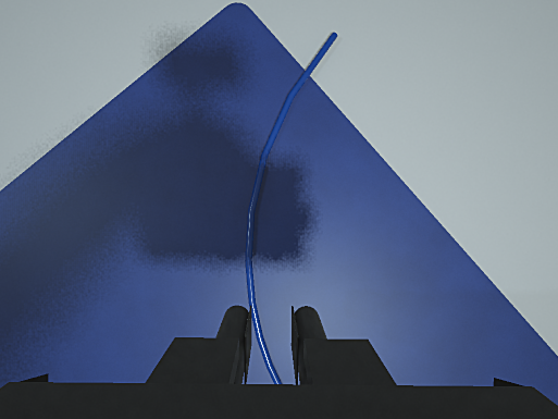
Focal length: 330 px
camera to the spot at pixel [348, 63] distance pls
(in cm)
Approx. 26.5cm.
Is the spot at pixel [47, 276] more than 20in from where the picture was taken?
No.
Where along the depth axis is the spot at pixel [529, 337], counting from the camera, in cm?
Approx. 25.7cm.
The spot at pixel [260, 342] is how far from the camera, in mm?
Approx. 246mm.
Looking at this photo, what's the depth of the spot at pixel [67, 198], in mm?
Approx. 253mm.
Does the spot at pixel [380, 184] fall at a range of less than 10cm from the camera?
No.
